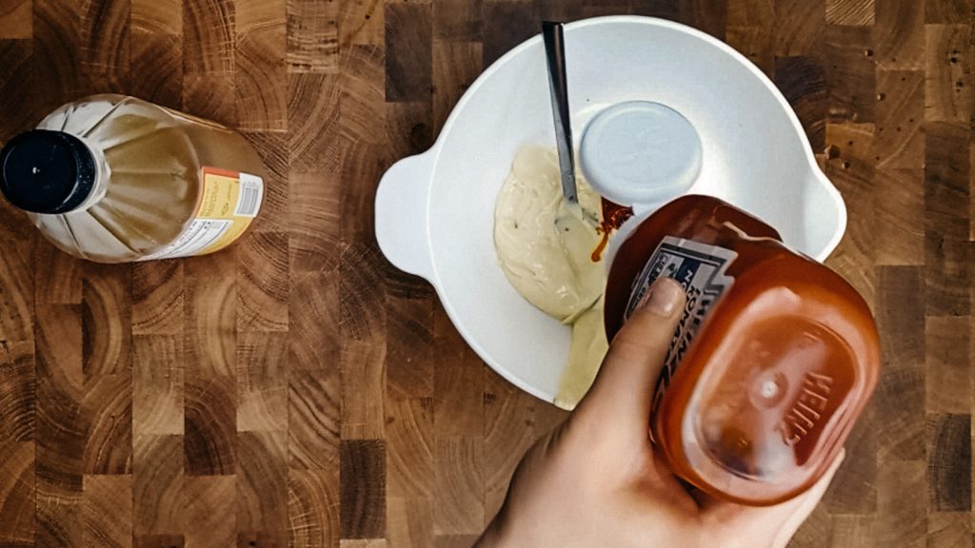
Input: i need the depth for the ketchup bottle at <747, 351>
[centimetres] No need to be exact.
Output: Approximately 51 cm
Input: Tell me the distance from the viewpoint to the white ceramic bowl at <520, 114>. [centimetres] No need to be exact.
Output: Approximately 76 cm
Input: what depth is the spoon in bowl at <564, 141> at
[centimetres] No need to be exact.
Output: Approximately 72 cm
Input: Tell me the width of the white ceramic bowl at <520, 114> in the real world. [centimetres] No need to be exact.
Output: Approximately 25 cm
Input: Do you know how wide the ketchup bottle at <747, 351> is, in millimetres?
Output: Approximately 93 mm
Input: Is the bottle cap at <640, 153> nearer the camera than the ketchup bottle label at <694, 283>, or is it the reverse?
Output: The ketchup bottle label
